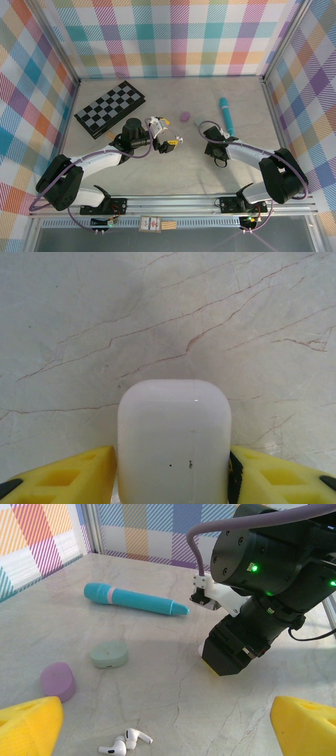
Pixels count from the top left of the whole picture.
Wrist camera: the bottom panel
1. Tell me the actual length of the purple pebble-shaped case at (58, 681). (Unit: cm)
Approx. 6.0 centimeters.
